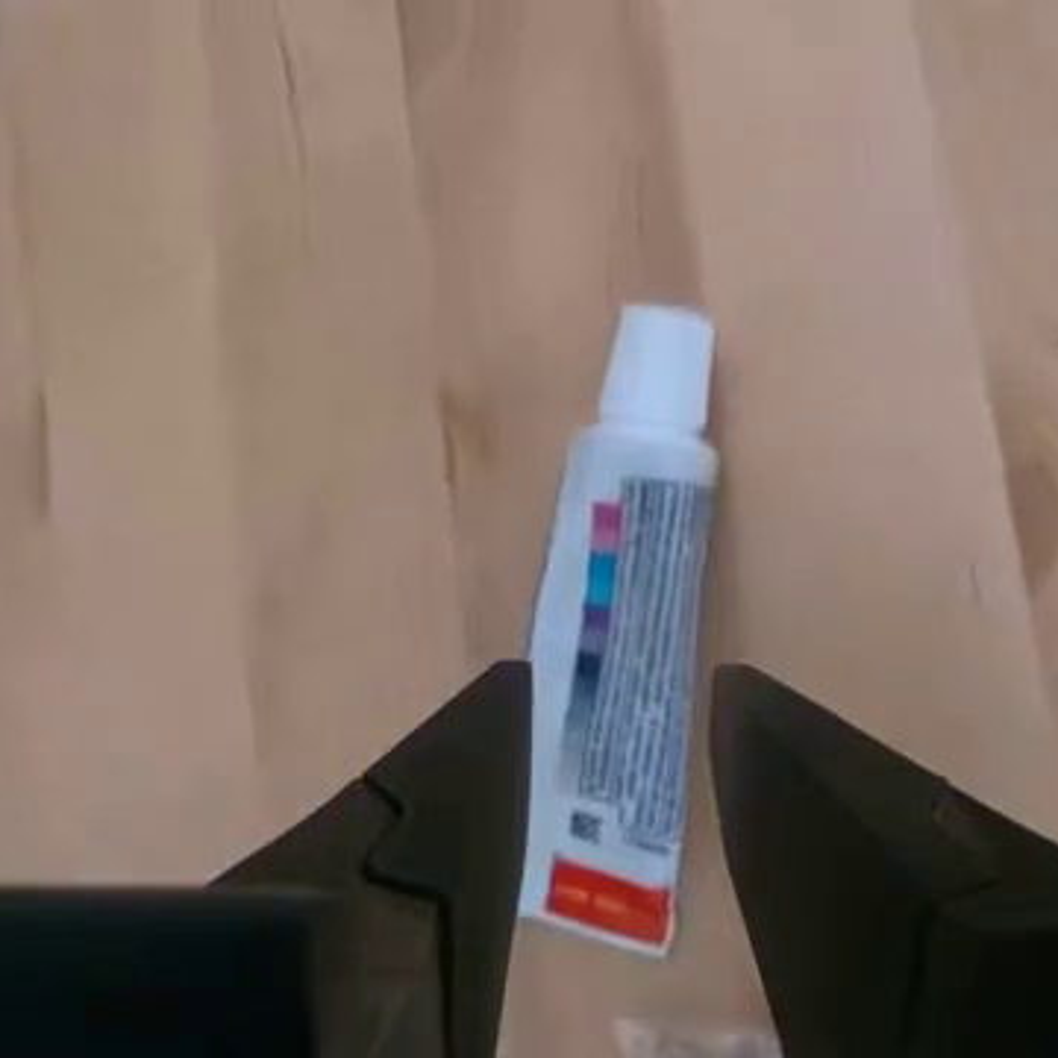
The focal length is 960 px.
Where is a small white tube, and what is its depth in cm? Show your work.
Position in the image: (621, 630)
Edges: (587, 936), (648, 304)
Apparent size = √((648 − 587)² + (936 − 304)²) = 635 px
True size ≈ 10.1 cm
Distance = focal length × true size ÷ apparent size = 960 × 10.1 ÷ 635 = 15.3 cm
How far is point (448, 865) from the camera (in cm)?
6.3
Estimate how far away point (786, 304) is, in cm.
15.9
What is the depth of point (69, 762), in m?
0.194
